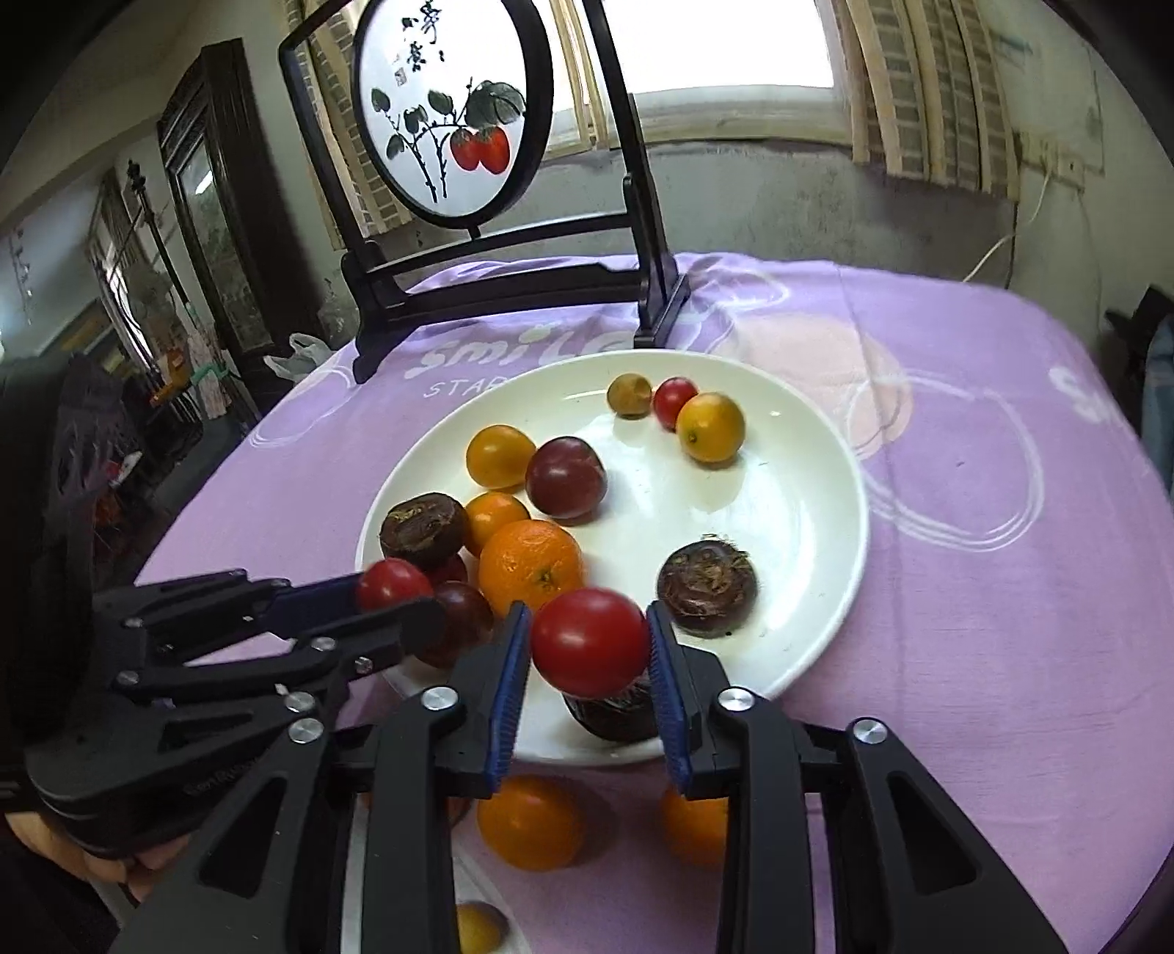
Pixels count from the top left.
Let's figure out how wide the red tomato at (588, 637) is.
Answer:
About 0.029 meters.
the yellowish fruit at (711, 425), width
Answer:
About 0.037 meters.
how far the yellowish fruit at (711, 425) from the white plate at (792, 505)
Answer:
About 0.058 meters.
how far is it the red tomato at (588, 637) to the round painting at (470, 164)
Answer:
About 0.395 meters.
what is distance of the round painting at (470, 164) to the camera
Answer:
About 0.304 meters.
